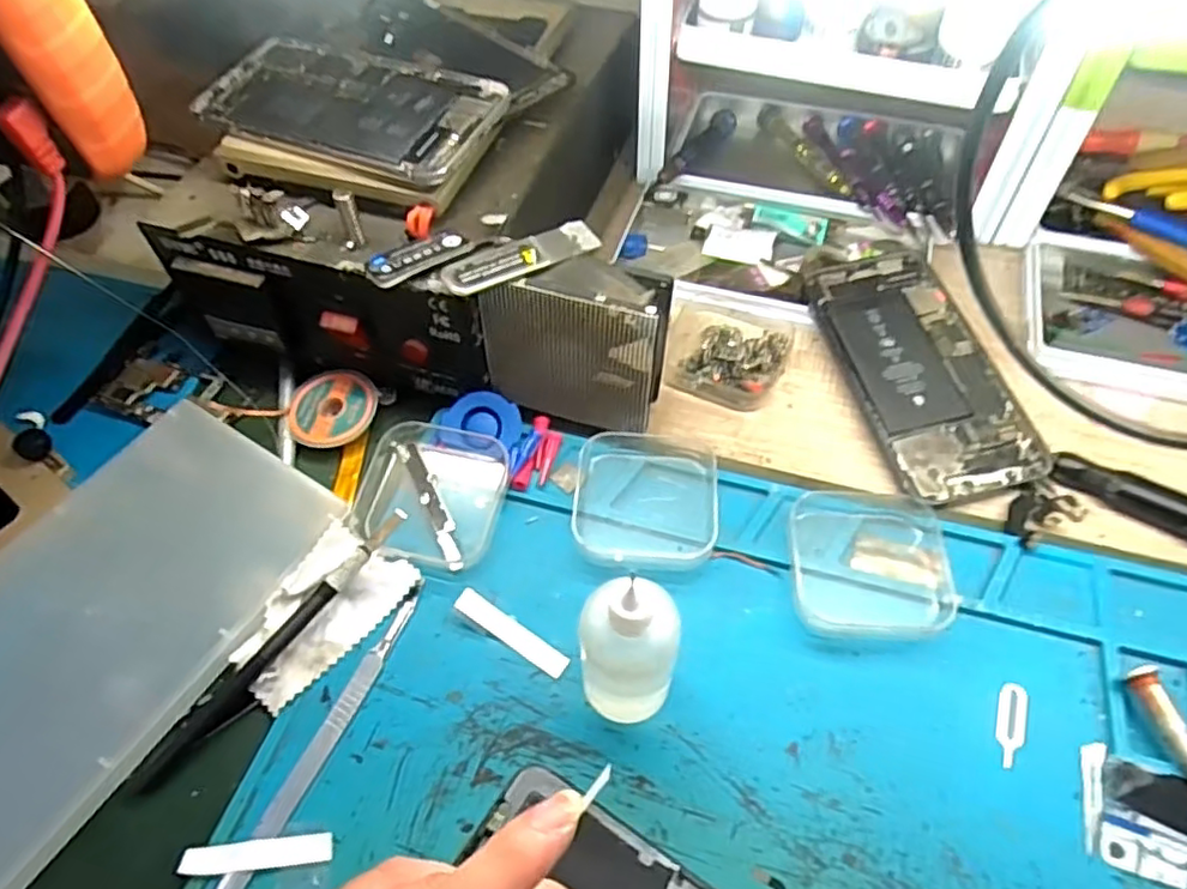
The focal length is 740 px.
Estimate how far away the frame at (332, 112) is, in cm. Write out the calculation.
Opposite edges: (191, 111), (510, 95)
True size across the view ~ 14.5 cm
Size in the image = sqrt((510 - 191)**2 + (111 - 95)**2) = 319 px
Distance = focal length * true size / size in the image = 740 * 14.5 / 319 = 33.6 cm
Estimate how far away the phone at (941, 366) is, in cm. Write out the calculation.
Opposite edges: (863, 258), (987, 498)
True size across the view ~ 14.0 cm
Size in the image = sqrt((987 - 863)**2 + (498 - 258)**2) = 270 px
Distance = focal length * true size / size in the image = 740 * 14.0 / 270 = 38.4 cm
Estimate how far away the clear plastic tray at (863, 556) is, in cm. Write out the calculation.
Opposite edges: (791, 566), (950, 566)
True size across the view ~ 6.8 cm
Size in the image = 950 - 791 = 159 px
Distance = focal length * true size / size in the image = 740 * 6.8 / 159 = 31.6 cm
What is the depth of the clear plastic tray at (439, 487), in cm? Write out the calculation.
Opposite edges: (453, 428), (409, 559)
True size across the view ~ 6.3 cm
Size in the image = sqrt((453 - 409)**2 + (559 - 428)**2) = 138 px
Distance = focal length * true size / size in the image = 740 * 6.3 / 138 = 33.8 cm
